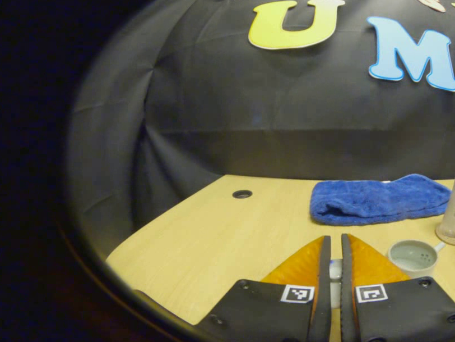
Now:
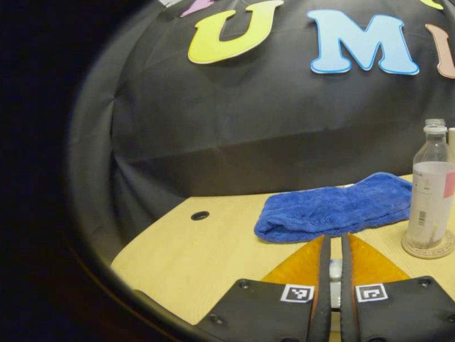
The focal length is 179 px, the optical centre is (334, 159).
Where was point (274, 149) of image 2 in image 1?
[325, 140]
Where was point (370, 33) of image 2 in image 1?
[422, 47]
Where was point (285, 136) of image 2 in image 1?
[337, 130]
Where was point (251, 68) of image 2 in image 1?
[312, 61]
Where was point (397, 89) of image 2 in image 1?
[439, 102]
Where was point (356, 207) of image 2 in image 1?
[399, 200]
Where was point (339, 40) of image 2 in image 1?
[395, 50]
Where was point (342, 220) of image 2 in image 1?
[388, 209]
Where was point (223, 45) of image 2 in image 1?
[286, 35]
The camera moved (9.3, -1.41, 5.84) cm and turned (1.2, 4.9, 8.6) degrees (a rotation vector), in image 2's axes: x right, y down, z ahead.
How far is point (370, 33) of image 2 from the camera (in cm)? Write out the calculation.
In image 1: (422, 47)
Lens distortion: too large to triangulate
Depth ≈ 48.8 cm
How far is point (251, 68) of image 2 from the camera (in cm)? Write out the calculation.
In image 1: (312, 61)
Lens distortion: too large to triangulate
Depth ≈ 44.9 cm
